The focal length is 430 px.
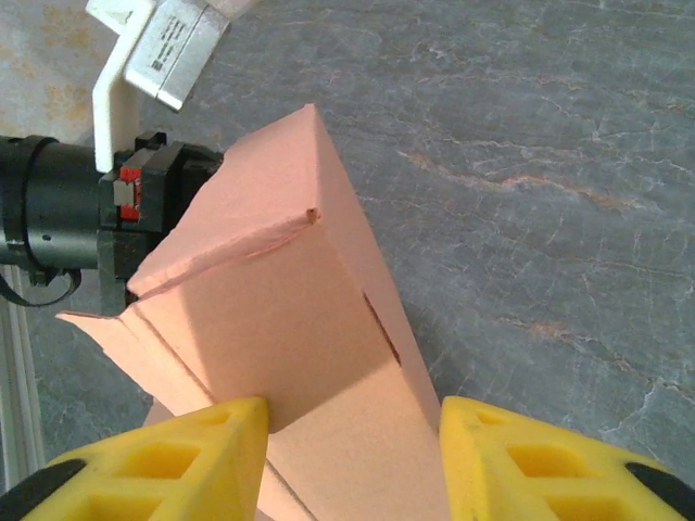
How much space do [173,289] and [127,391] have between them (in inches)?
12.75

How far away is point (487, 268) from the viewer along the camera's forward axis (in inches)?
11.35

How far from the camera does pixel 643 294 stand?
0.248 m

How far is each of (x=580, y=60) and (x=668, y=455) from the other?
28.9 centimetres

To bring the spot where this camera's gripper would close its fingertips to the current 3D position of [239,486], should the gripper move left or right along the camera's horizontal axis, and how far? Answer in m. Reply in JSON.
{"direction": "left", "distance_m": 0.021}

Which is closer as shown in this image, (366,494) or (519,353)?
(366,494)

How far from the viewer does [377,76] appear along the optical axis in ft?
1.352

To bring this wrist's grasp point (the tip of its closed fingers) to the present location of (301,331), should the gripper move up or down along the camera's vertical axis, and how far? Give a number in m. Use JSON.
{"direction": "up", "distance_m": 0.021}

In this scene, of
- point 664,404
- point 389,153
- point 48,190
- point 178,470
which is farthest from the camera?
point 389,153

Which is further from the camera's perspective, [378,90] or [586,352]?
[378,90]

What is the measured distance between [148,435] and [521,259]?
259mm

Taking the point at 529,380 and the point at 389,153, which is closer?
the point at 529,380

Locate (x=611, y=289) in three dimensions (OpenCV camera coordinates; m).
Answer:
(0.158, 0.020, 0.255)

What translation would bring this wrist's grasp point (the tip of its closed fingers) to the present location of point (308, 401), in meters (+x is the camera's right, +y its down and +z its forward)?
(-0.010, -0.004, -0.003)

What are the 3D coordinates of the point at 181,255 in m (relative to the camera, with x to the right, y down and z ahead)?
(-0.033, 0.000, 0.083)

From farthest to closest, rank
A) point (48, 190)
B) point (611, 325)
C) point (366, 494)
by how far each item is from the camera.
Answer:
point (611, 325) > point (48, 190) > point (366, 494)

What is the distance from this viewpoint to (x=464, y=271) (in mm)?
293

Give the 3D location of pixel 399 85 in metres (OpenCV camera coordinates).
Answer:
(0.044, -0.161, 0.397)

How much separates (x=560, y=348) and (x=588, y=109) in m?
0.186

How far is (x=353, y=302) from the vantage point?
0.082 m

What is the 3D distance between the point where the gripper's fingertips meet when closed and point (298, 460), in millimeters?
19

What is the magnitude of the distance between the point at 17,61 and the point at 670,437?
0.695 meters

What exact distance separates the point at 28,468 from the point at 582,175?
19.20 inches

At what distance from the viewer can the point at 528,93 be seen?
0.341 meters

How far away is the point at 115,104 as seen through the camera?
16.2cm

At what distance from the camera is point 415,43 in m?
0.416

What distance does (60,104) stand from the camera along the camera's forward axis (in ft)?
1.771
